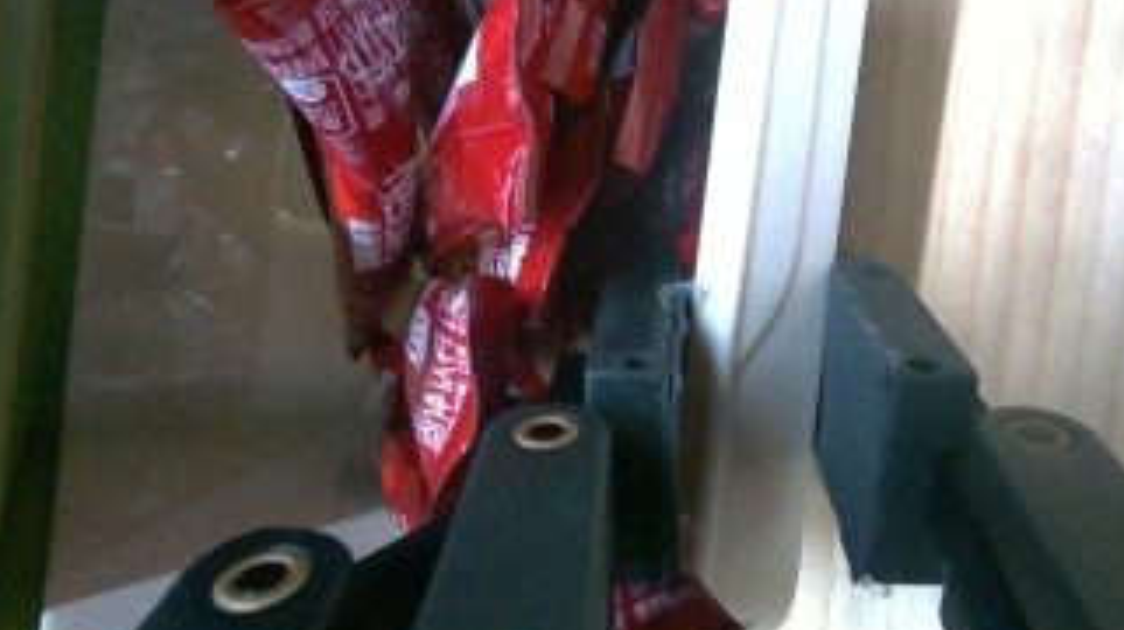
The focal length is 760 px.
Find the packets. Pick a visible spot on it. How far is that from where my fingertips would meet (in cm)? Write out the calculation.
Where the fingertips would meet: at (740, 341), depth ~ 11.4 cm
Packets: at (460, 134), depth ~ 9.1 cm
Forward = object depth - fingertip depth = 9.1 - 11.4 = -2.3 cm
Right of the fingertips ~ -3.5 cm
Down from the fingertips ~ -2.6 cm
Straight-line distance = sqrt(forward**2 + right**2 + down**2) = sqrt((-2.3)**2 + (-3.5)**2 + (-2.6)**2) = 4.9 cm
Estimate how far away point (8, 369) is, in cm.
7.4
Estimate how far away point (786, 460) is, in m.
0.096
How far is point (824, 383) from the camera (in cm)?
9.5
